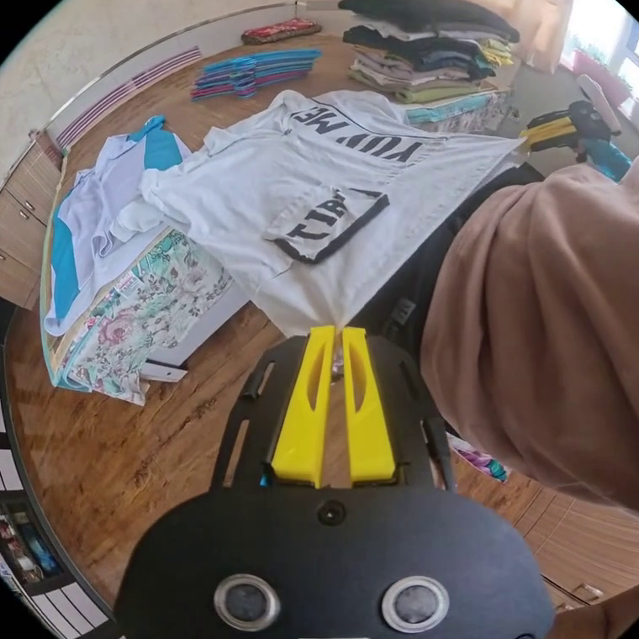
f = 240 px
> depth from camera for the surface at [430, 209]
Roughly is fine. Tell me briefly.
From where the picture was taken, the surface at [430, 209] is about 228 millimetres away.
> depth from camera for the surface at [535, 262]
Roughly is fine. Tell me briefly.
From where the picture was taken, the surface at [535, 262] is about 124 millimetres away.
> depth from camera for the surface at [444, 345]
Roughly is fine. Tell me briefly.
From where the picture was taken, the surface at [444, 345] is about 183 millimetres away.
> depth from camera for the surface at [165, 203]
Roughly is fine. Tell me briefly.
From where the picture was taken, the surface at [165, 203] is about 339 millimetres away.
> depth from camera for the surface at [184, 472]
Roughly is fine. Tell me briefly.
From where the picture was taken, the surface at [184, 472] is about 706 millimetres away.
